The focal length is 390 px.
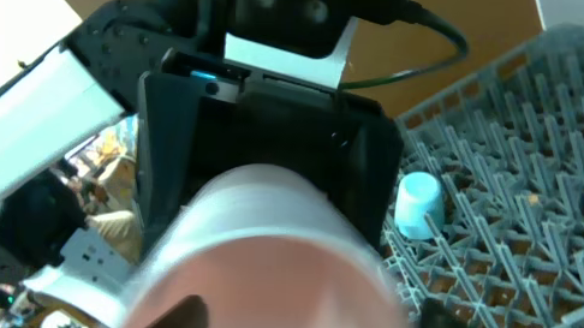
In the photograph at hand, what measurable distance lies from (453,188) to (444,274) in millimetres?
150

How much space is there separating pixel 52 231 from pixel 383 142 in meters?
0.34

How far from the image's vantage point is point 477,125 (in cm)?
65.8

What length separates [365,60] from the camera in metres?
0.80

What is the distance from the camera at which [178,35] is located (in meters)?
0.23

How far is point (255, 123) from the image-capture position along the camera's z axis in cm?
16.5

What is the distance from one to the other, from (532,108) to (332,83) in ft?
1.78

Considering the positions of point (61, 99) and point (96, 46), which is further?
point (61, 99)

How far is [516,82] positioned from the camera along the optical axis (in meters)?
0.67

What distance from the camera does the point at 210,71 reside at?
17.0 centimetres

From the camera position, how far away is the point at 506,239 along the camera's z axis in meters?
0.51

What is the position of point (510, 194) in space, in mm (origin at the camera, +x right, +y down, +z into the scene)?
(315, 43, 546)

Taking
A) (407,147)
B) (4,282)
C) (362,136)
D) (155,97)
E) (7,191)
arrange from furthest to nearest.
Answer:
1. (407,147)
2. (4,282)
3. (7,191)
4. (362,136)
5. (155,97)

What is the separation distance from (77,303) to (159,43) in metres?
0.29

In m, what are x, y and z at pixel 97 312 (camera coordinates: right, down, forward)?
(-0.194, 0.149, 0.393)

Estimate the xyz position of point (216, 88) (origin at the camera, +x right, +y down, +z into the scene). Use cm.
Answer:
(-3.0, -3.1, 16.2)

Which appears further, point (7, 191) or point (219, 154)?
point (7, 191)

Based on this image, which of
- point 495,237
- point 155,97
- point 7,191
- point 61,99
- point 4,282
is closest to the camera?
point 155,97

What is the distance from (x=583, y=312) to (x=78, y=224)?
0.47 meters

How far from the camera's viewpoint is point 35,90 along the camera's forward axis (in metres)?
0.26

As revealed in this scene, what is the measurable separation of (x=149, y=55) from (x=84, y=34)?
0.134 feet

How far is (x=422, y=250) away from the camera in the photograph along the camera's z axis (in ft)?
1.85
